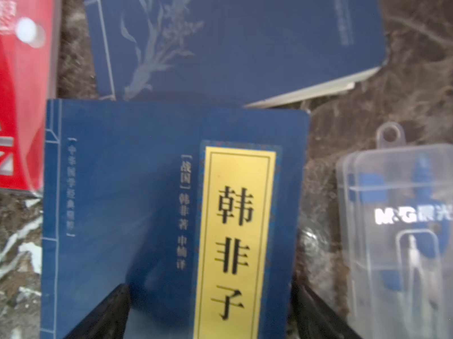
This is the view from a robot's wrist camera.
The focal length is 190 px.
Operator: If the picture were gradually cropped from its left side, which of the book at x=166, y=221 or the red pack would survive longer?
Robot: the book
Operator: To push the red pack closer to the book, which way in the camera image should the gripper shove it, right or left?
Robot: right
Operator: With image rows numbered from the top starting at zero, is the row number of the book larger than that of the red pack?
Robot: yes
